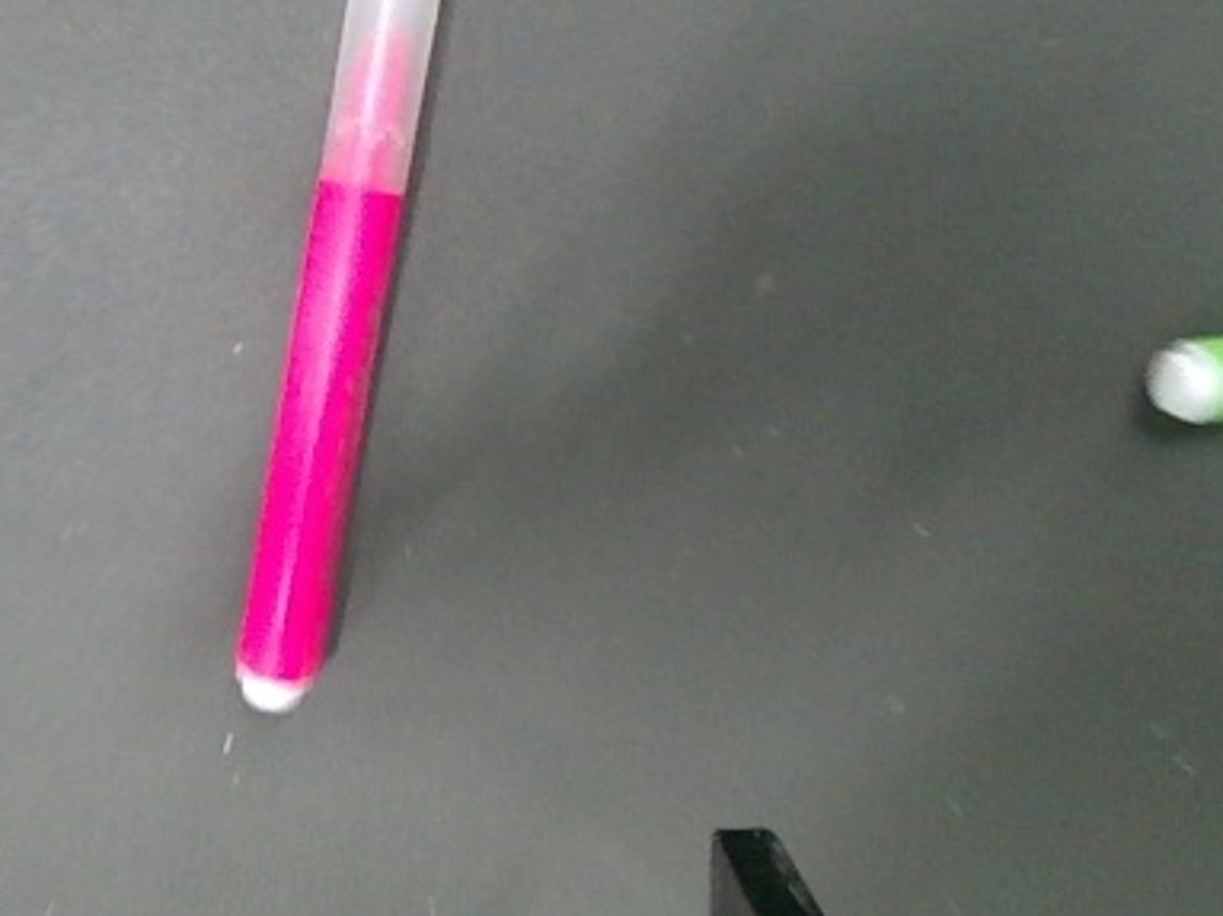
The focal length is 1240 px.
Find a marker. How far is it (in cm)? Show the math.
Location: (394, 11)
Edges: (292, 336), (374, 350)
Size in pixels = sqrt((374 - 292)^2 + (350 - 336)^2) = 83 px
Real size: about 1.5 cm
Depth = focal length * real size / size in pixels = 1240 * 1.5 / 83 = 22.4 cm
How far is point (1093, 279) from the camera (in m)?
0.241
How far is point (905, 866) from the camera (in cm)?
26.8
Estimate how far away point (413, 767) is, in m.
0.254
